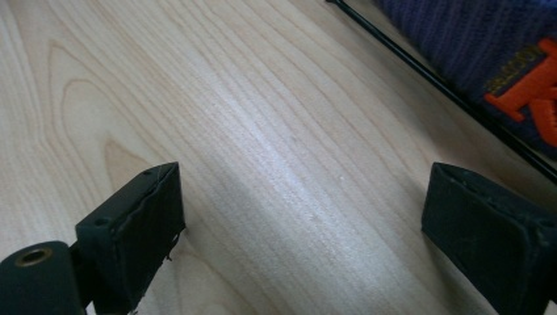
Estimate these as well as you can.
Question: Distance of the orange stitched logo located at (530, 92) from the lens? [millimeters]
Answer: 84 millimeters

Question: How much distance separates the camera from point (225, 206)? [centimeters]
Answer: 10.5 centimeters

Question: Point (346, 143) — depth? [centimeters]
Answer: 11.2 centimeters

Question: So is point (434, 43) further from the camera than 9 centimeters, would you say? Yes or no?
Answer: Yes

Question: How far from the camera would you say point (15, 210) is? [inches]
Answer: 4.2 inches

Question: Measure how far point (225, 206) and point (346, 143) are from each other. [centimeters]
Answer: 5.2 centimeters

